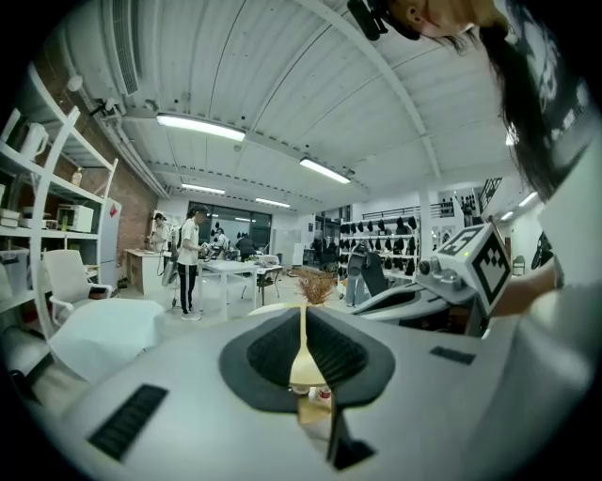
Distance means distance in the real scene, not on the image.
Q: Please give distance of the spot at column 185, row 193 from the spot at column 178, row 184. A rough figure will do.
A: About 0.49 metres, straight-line.
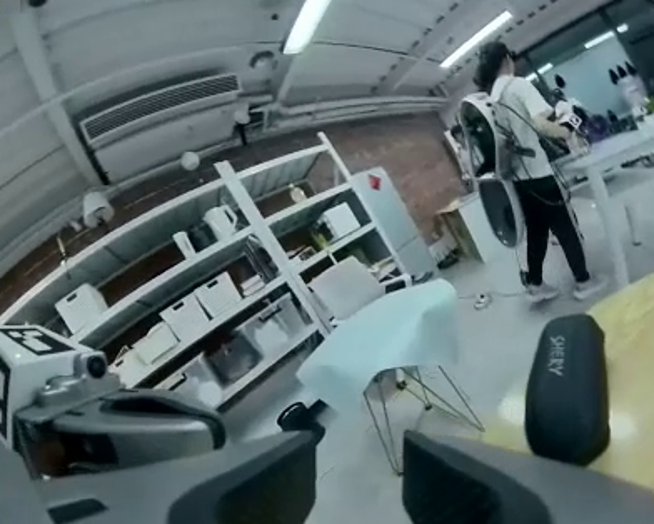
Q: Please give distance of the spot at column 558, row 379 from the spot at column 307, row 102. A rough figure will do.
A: About 3.66 metres, straight-line.
